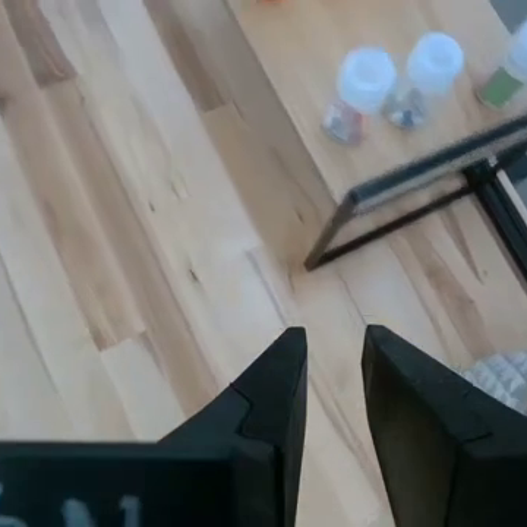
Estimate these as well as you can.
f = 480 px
Not the length, the width: how wide is the white bottle at column 436, row 57?
2.7cm
Tell me the actual length of the white bottle at column 436, row 57.
(A) 4.3cm
(B) 6.5cm
(C) 9.9cm
(B) 6.5cm
Is the white cap at column 368, row 70 small enough across to fit a 1.3cm opening?
(A) Yes
(B) No
(B) No
Can you tell how far the white cap at column 368, row 70 is from the camera?
(A) 19.6cm
(B) 28.4cm
(B) 28.4cm
